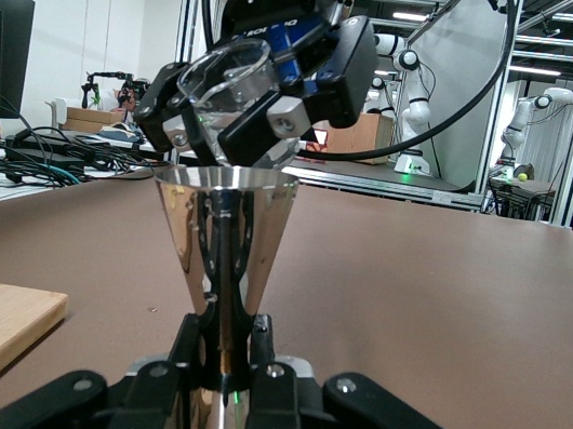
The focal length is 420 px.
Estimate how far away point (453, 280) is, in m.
0.572
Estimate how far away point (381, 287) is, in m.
0.502
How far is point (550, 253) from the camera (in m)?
0.832
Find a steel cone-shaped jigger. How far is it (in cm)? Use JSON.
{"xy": [226, 213], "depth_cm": 11.3}
